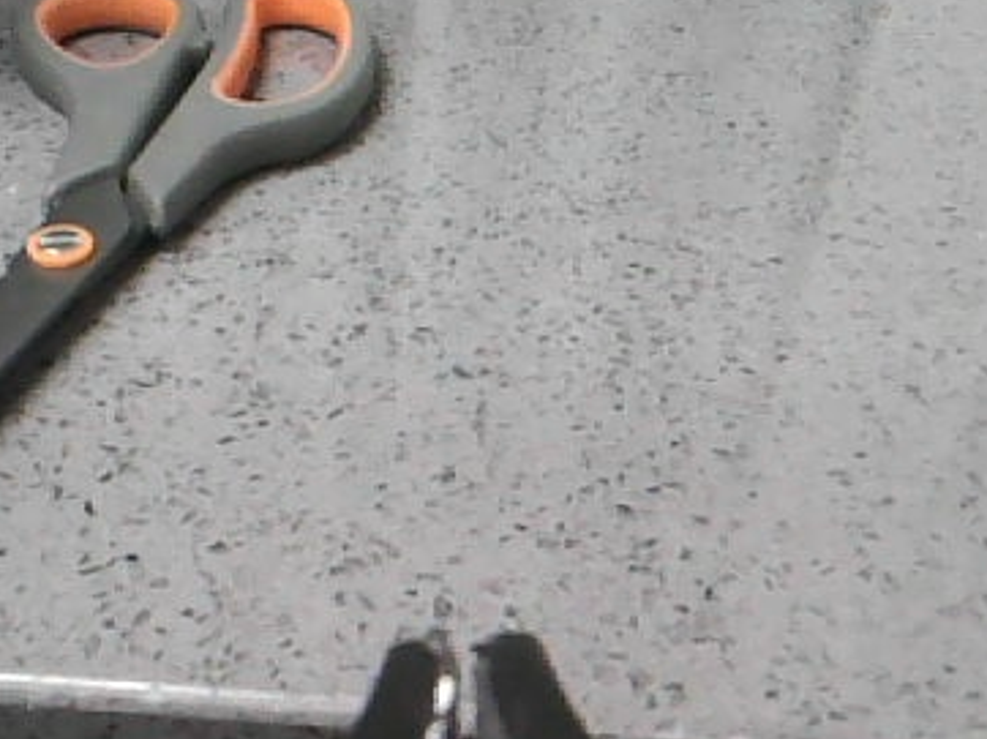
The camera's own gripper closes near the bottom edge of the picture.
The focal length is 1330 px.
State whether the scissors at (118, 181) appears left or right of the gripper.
Left
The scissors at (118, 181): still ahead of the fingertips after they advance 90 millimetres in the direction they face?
Yes
